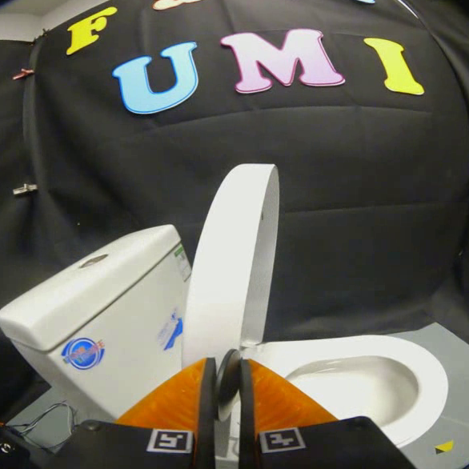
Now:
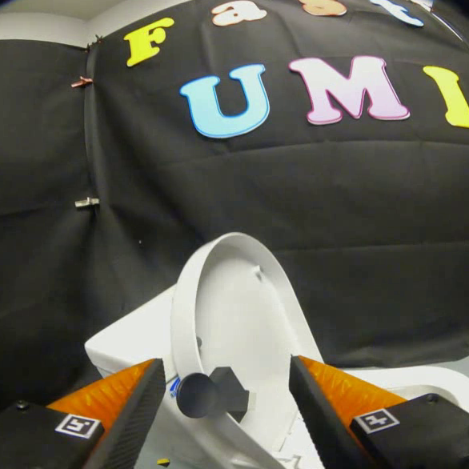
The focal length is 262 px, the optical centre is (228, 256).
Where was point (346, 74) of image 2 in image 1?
[278, 46]
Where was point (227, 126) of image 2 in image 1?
[156, 102]
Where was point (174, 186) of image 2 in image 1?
[105, 165]
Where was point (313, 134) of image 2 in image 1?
[242, 103]
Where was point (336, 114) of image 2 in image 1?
[266, 83]
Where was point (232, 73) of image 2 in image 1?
[164, 52]
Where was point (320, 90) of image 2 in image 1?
[250, 61]
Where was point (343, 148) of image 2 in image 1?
[273, 115]
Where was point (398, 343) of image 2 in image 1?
[348, 312]
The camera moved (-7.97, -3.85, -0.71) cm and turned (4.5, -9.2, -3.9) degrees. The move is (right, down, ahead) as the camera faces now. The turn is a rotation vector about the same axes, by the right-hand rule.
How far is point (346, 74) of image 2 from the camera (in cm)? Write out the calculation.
Match in image 1: (278, 46)
Lens distortion: too large to triangulate
Depth by eye ≈ 61.7 cm
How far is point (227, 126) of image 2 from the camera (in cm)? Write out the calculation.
Match in image 1: (156, 102)
Lens distortion: too large to triangulate
Depth by eye ≈ 79.2 cm
